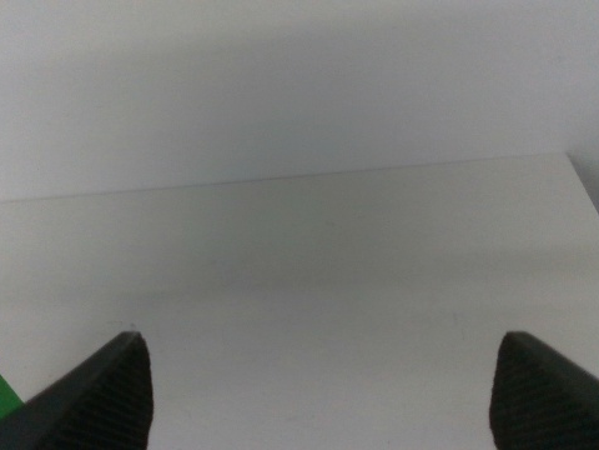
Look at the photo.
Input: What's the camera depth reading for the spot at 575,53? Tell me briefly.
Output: 57.9 cm or so.
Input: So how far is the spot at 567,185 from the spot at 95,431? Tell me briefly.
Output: My estimate is 60.9 cm.
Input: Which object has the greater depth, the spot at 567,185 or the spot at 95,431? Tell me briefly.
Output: The farther one is the spot at 567,185.
